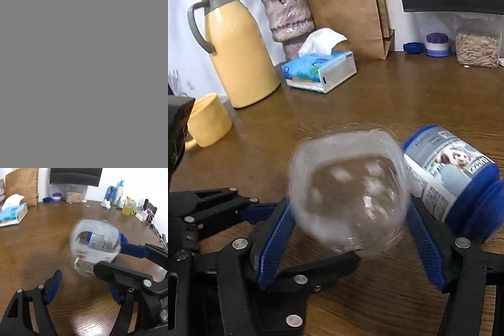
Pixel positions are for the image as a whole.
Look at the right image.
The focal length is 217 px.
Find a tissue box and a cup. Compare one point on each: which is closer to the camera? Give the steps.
Tissue box: pixel (321, 69), depth: about 38.0 cm
Cup: pixel (350, 190), depth: about 10.8 cm
Compare the depths: 10.8 < 38.0
Closer to the camera: cup
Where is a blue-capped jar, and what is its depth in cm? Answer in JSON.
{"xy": [456, 180], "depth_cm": 12.9}
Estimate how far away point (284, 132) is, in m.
0.335
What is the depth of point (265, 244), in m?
0.074
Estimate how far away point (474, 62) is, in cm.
37.6
